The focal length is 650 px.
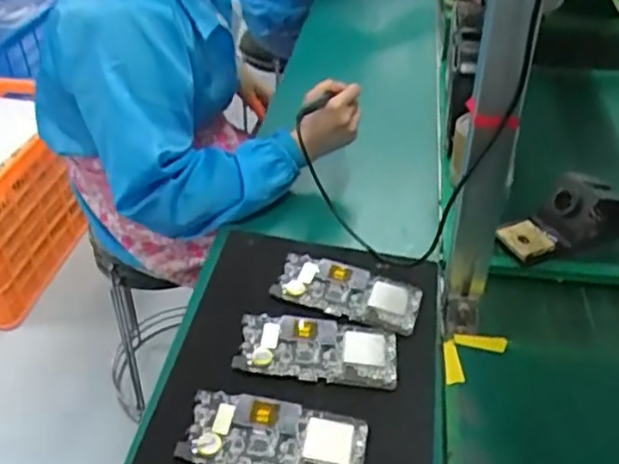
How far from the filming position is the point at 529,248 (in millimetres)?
765

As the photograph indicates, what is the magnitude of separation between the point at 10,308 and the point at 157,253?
0.738 metres

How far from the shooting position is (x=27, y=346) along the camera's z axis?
5.046ft

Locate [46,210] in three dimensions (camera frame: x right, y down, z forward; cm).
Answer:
(-63.7, -5.3, 158.1)

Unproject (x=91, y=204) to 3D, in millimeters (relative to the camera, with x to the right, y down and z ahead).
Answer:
(-342, -43, 1022)

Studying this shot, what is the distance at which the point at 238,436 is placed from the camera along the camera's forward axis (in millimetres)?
553

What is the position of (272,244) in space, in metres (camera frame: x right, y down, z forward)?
(-0.041, 0.014, 0.721)

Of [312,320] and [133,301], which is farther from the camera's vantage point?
[133,301]

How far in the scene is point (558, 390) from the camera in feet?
2.100

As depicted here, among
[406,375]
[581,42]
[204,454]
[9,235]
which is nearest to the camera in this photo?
[204,454]

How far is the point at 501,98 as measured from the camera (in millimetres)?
523

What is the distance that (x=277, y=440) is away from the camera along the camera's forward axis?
0.553 meters

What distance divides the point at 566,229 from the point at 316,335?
1.083 feet

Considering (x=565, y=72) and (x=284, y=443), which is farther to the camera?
(x=565, y=72)

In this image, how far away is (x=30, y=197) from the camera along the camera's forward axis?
1.528 m

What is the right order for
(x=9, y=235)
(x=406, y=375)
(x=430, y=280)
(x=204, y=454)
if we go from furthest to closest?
(x=9, y=235)
(x=430, y=280)
(x=406, y=375)
(x=204, y=454)

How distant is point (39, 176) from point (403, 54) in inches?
35.01

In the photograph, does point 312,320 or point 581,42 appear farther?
point 581,42

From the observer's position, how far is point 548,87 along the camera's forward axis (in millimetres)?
967

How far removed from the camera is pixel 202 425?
0.556 meters

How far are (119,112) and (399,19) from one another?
54.6cm

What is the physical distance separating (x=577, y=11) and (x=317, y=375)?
645 mm

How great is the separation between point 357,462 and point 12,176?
1.180 m
